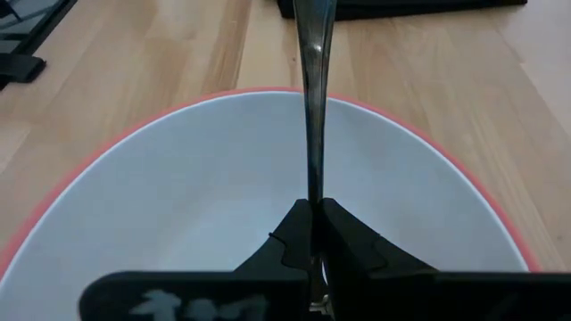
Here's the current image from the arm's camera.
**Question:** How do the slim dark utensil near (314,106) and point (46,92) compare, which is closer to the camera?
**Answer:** The slim dark utensil near (314,106) is closer.

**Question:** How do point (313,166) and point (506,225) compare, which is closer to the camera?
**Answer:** Point (313,166) is closer.

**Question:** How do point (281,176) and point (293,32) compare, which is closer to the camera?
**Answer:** Point (281,176) is closer.

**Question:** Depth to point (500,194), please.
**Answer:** 0.173 m, roughly.

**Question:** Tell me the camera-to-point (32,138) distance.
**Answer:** Roughly 0.195 m from the viewpoint.

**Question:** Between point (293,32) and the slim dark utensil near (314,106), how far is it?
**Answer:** Approximately 0.206 m.

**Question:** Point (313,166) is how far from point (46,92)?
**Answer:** ~0.238 m

